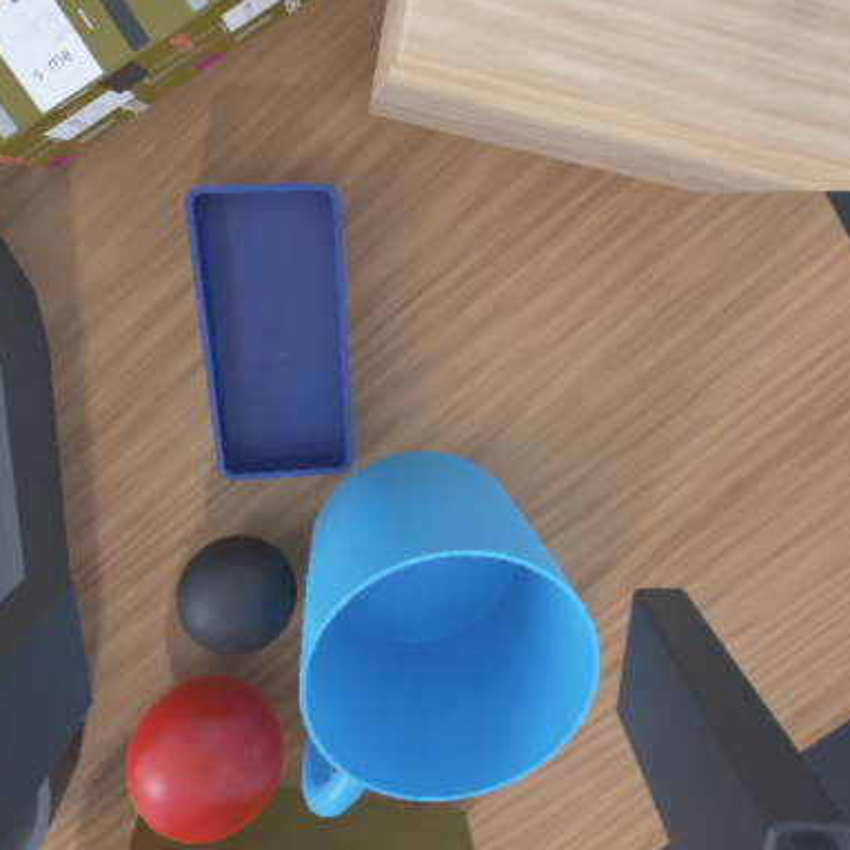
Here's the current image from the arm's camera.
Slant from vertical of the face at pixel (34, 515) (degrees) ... 0
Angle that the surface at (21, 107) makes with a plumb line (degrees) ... 90
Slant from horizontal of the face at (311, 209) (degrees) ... 0
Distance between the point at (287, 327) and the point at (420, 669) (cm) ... 13
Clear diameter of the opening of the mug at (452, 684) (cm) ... 8
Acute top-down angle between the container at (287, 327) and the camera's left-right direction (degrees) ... 89
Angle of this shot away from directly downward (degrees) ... 21
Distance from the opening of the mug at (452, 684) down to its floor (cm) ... 7
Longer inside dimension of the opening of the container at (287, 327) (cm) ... 9
